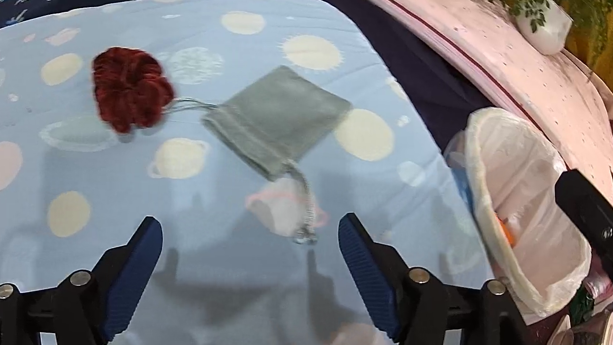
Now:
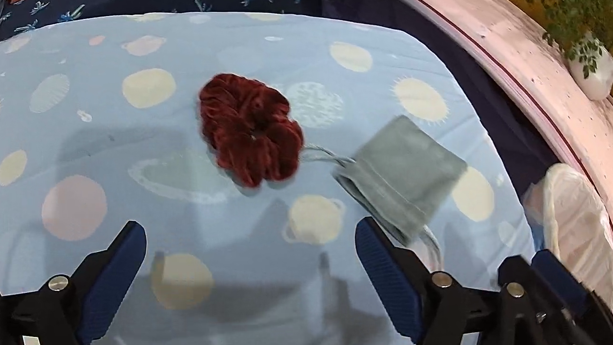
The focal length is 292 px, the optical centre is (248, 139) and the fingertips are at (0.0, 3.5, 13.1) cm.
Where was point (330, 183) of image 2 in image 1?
[197, 127]
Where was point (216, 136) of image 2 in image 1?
[97, 96]
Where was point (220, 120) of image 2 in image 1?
[100, 83]
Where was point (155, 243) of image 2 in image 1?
[53, 186]
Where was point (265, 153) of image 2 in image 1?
[129, 103]
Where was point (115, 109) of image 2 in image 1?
[35, 89]
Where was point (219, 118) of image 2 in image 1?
[100, 81]
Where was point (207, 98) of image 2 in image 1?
[96, 68]
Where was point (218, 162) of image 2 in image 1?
[101, 117]
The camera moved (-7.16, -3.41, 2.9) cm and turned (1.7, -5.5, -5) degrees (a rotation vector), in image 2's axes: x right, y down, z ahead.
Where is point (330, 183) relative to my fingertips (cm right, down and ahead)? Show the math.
Same point in image 1: (197, 127)
Lens distortion: small
With the camera's turn undone = (197, 127) rotated by (-1.7, 5.5, 5) degrees = (226, 133)
Shift in x = 226 - 330 = -104 px
Pixels from centre = 226 - 248 = -22 px
Depth = (focal length × move right - pixels from centre × move ahead) / shift = (292 × (-7.16) - (-22) × 2.9) / (-104) = (-2090.72 - (-63.8)) / (-104) = -2026.92 / (-104) = 19.5 cm
Right of the camera ≈ 5.7 cm
Down from the camera ≈ 3.1 cm
From the fingertips = (right, down, depth) - fingertips = (5.7, 3.1, 19.5) - (0.0, 3.5, 13.1) = (5.7, -0.4, 6.4) cm
Would closing now pinch that exact spot? no
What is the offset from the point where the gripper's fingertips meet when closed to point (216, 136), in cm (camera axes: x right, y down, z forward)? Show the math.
Same point in image 1: (97, 96)
Lens distortion: too large to triangulate
Estimated depth ≈ 18.2 cm
Right of the camera = (x - centre x) × depth / focal length = (216 - 248) × 18.2 / 292 = -2.0 cm
Down from the camera = (y - centre y) × depth / focal length = (136 - 139) × 18.2 / 292 = -0.2 cm
From the fingertips = (right, down, depth) - fingertips = (-2.0, -0.2, 18.2) - (0.0, 3.5, 13.1) = (-2.0, -3.7, 5.1) cm
Would closing now pinch that exact spot? no
